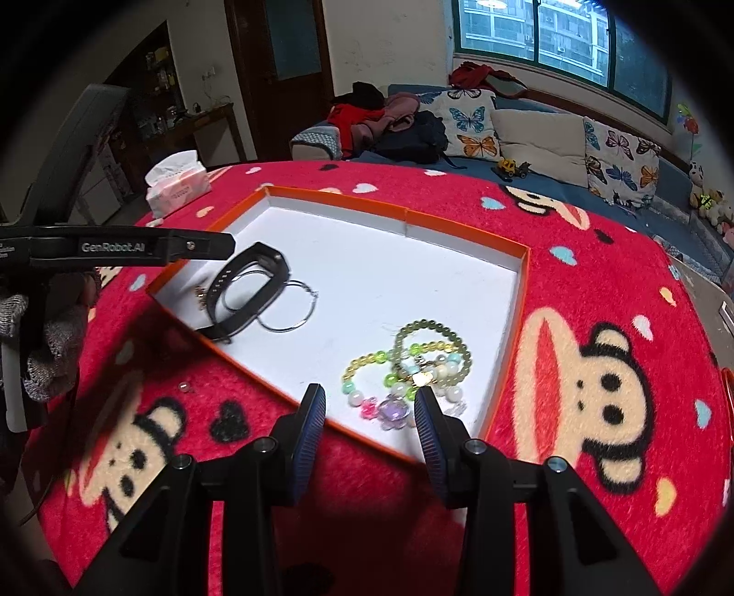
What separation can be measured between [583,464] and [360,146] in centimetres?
144.7

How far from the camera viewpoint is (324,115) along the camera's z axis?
183.1cm

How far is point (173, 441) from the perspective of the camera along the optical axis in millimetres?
149

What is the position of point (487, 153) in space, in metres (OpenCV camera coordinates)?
(0.634, -0.867, 1.212)

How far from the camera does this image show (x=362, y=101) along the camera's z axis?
3.745ft

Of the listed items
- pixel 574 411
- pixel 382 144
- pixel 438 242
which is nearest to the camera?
pixel 574 411

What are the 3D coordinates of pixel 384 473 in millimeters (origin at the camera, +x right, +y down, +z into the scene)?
(9, 88, 141)

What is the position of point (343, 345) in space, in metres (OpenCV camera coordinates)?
(-0.017, 0.020, 0.193)

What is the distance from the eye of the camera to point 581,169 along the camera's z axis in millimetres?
1074

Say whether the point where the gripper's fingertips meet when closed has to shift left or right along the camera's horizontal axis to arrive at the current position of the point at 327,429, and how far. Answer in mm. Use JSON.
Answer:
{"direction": "left", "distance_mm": 26}

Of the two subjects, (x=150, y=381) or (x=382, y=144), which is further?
(x=382, y=144)

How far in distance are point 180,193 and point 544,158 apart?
161.9 cm

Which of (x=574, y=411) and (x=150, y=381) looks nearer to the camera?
(x=574, y=411)

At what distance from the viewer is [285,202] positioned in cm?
30.7

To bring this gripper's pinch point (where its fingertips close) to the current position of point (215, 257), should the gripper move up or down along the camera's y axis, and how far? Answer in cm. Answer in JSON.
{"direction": "up", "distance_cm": 7.6}

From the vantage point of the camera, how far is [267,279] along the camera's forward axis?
24.0cm

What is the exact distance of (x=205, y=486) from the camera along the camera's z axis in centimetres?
6.4

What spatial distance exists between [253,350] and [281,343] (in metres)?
0.022

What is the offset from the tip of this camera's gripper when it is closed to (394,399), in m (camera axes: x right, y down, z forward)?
(0.015, 0.013, 0.034)

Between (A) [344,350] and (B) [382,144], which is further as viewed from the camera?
(B) [382,144]

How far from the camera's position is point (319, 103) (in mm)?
1752

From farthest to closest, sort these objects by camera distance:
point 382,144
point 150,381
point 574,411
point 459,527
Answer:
point 382,144 > point 150,381 > point 574,411 > point 459,527

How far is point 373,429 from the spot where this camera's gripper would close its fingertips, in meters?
0.039

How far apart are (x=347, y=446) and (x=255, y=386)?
0.076 meters

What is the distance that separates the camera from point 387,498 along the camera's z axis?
0.433ft

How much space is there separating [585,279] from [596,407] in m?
0.134

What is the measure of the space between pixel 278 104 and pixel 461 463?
270.7cm
